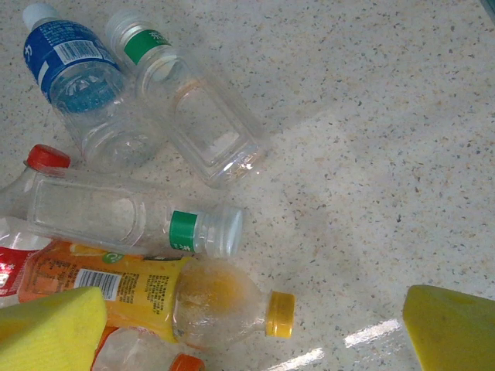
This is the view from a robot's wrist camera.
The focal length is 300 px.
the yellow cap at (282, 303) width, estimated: 18 millimeters.
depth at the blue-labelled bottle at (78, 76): 229 millimeters.
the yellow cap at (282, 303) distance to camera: 211 millimeters.
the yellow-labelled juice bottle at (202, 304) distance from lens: 203 millimeters.
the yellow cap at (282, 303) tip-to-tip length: 29 millimeters.
